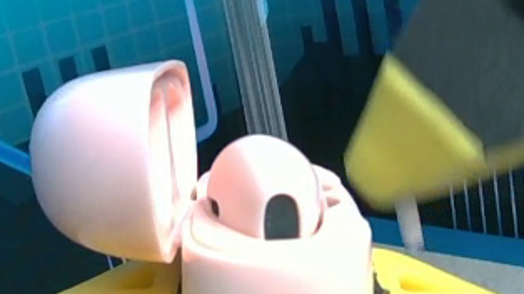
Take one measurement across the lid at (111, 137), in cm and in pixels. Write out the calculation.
True span: about 1.9 cm
Edge pixels: (108, 71), (119, 256)
Span in the image = sqrt((119 - 108)^2 + (256 - 71)^2) = 185 px
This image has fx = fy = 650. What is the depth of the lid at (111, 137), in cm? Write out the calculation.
Depth = focal length * true span / span in the image = 650 * 1.9 / 185 = 6.7 cm
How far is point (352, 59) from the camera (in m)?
0.812
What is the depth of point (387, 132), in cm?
17.7
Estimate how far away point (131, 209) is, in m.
0.064
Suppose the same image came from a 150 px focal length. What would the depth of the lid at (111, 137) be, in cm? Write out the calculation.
Depth = focal length * true span / span in the image = 150 * 1.9 / 185 = 1.5 cm
